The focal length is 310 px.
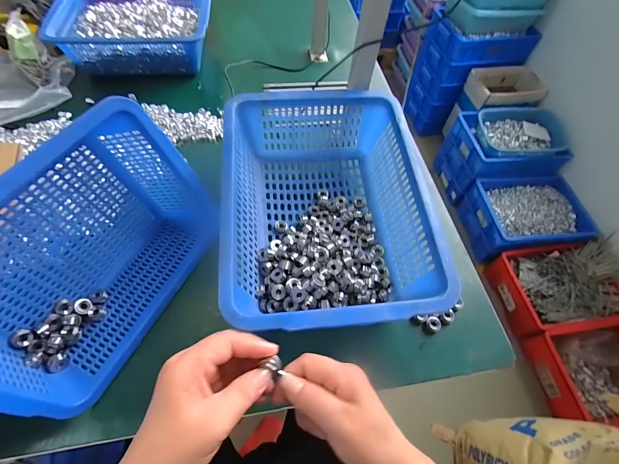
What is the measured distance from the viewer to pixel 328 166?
0.563 m

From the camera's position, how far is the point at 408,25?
1820 millimetres

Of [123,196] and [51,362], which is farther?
[123,196]

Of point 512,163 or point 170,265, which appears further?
point 512,163

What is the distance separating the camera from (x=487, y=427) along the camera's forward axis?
0.926 metres

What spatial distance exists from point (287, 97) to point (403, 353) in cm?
41.5

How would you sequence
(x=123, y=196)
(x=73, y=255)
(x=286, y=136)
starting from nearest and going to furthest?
(x=73, y=255) → (x=123, y=196) → (x=286, y=136)

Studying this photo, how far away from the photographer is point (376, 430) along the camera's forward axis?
23.8cm

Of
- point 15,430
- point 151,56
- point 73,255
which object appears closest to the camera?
point 15,430

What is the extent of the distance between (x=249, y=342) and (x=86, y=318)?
290 millimetres

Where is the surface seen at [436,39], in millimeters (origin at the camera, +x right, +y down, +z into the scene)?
(668, -1013, 1625)

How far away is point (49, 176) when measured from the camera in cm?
37.0

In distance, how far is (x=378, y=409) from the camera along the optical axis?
254mm

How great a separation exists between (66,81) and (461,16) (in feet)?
5.468

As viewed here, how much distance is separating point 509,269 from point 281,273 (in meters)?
1.213

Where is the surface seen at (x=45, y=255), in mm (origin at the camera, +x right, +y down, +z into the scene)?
(-327, 29, 382)

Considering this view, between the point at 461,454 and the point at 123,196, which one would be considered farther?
the point at 461,454

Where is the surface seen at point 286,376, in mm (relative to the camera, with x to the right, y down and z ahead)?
(-20, 124, 265)

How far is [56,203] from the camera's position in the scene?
38.2 centimetres

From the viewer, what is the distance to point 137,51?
0.635 meters

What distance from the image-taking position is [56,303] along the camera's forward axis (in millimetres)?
398

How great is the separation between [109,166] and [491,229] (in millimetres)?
1404

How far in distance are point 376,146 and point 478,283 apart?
27.4 cm
